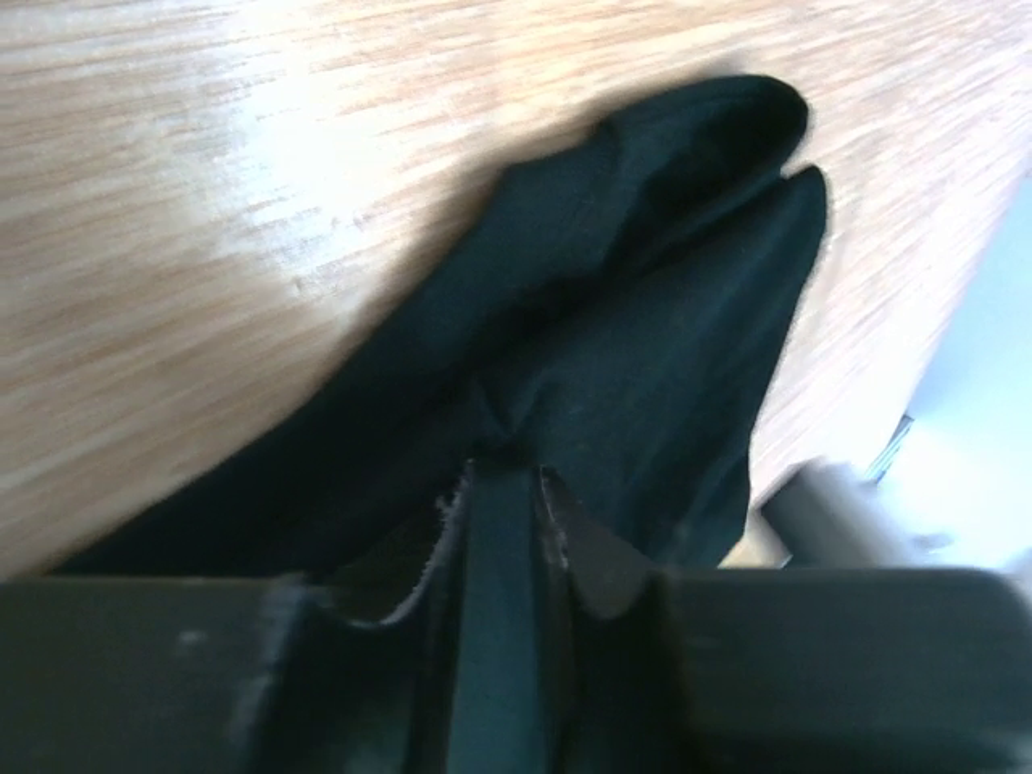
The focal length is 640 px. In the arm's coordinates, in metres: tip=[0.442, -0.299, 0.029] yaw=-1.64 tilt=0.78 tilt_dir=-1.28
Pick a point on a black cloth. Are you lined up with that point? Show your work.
Black cloth: at (645, 323)
Spot straight below the gripper: (502, 467)
Offset right in the picture: about 0.046 m
Offset up in the picture: about 0.023 m
Picture right, in the arm's axes = (cos(yaw), sin(yaw)) = (cos(-1.64), sin(-1.64)) = (-0.069, -0.998)
Picture up, in the arm's axes = (-sin(yaw), cos(yaw)) = (0.998, -0.069)
Move = offset right * picture right + offset up * picture up = 0.046 * (-0.069, -0.998) + 0.023 * (0.998, -0.069) = (0.020, -0.047) m
Goal = tip + move = (0.442, -0.299) + (0.020, -0.047) = (0.462, -0.346) m
Distance to move = sqrt(0.020^2 + (-0.047)^2) = 0.051 m
Lined up (within 0.02 m)? 0.051 >= 0.02, so no
